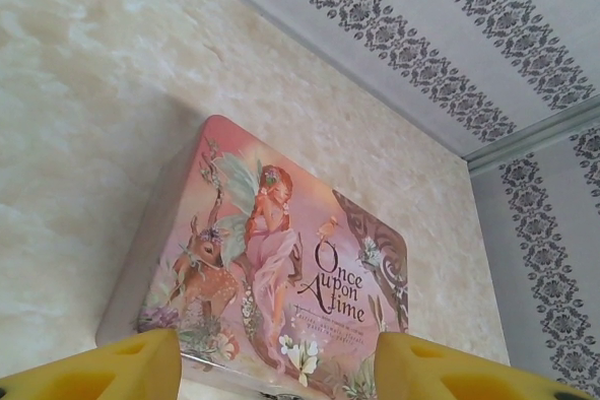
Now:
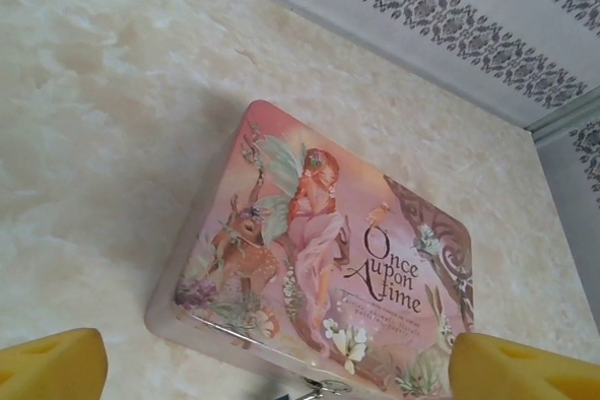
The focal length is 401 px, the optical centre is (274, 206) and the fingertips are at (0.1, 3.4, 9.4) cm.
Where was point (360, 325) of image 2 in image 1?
[312, 338]
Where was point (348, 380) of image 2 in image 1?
[302, 392]
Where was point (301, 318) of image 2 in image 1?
[258, 337]
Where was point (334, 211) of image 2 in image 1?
[288, 228]
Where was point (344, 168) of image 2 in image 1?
[297, 184]
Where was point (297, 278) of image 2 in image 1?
[255, 298]
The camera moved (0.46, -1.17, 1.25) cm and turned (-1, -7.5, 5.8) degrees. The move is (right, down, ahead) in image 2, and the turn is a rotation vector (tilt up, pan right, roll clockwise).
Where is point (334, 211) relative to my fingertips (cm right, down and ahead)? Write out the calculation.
In image 1: (288, 228)
Lens distortion: small
Corrected for the turn = (288, 228) rotated by (1, 7.5, -5.8) degrees = (343, 217)
Parallax in x = 343 − 334 = 9 px, too small to triangulate
Estimated depth ≈ 30.4 cm
Right of the camera = (x − centre x) × depth / focal length = (334 − 274) × 30.4 / 401 = 4.5 cm
Down from the camera = (y − centre y) × depth / focal length = (211 − 206) × 30.4 / 401 = 0.4 cm
Offset = (right, down, depth) − fingertips = (4.5, 0.4, 30.4) − (0.1, 3.4, 9.4) = (4.4, -3.0, 21.0) cm
Between the fingers? no
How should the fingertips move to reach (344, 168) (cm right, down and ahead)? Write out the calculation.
In image 1: (297, 184)
Lens distortion: small
Corrected for the turn = (297, 184) rotated by (1, 7.5, -5.8) degrees = (348, 172)
Parallax in x = 348 − 344 = 4 px, too small to triangulate
Estimated depth ≈ 32.9 cm
Right of the camera = (x − centre x) × depth / focal length = (344 − 274) × 32.9 / 401 = 5.7 cm
Down from the camera = (y − centre y) × depth / focal length = (168 − 206) × 32.9 / 401 = -3.1 cm
Offset = (right, down, depth) − fingertips = (5.7, -3.1, 32.9) − (0.1, 3.4, 9.4) = (5.6, -6.5, 23.5) cm
Between the fingers? no
